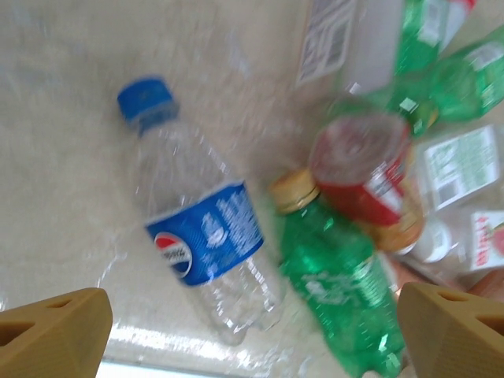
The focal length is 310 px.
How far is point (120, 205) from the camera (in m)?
0.187
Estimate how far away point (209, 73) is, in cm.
20.8
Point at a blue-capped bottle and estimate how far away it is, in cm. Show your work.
Pixel: (201, 226)
Edge pixels: (128, 85), (262, 327)
Size in pixels = √((262 - 128)² + (327 - 85)²) = 277 px
Physical size ≈ 15.7 cm
Distance from the camera = focal length × physical size / size in pixels = 310 × 15.7 / 277 = 17.6 cm
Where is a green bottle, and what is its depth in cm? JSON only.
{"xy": [331, 267], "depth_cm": 19.4}
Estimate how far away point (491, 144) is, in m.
0.280
